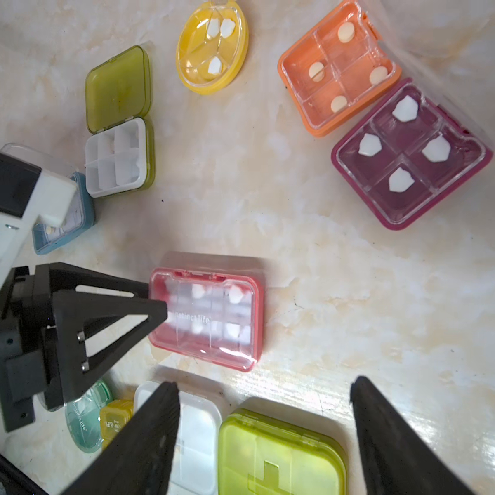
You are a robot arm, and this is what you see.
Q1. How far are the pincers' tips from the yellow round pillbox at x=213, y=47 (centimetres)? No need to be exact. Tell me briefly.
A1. 27 cm in a straight line.

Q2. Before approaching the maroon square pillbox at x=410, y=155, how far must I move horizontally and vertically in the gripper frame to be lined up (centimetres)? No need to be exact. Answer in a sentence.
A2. The gripper should go 9 cm right and 5 cm up.

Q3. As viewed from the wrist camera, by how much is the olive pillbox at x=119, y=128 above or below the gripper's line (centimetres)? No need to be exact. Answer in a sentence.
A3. Nudge it 6 cm up.

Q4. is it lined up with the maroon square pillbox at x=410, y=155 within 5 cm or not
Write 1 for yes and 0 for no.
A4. 0

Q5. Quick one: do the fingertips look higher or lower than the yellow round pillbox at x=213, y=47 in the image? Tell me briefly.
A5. In the image, the fingertips appear lower than the yellow round pillbox at x=213, y=47.

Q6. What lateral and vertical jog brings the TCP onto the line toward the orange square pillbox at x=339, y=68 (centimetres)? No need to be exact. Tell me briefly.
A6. 5 cm right and 10 cm up.

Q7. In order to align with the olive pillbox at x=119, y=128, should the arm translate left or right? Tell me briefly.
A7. Looks like left.

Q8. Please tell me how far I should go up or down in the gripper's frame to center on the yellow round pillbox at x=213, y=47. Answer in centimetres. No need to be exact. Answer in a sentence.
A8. The up/down move of the end effector in its own frame that lines it up with the yellow round pillbox at x=213, y=47 is 12 cm up.

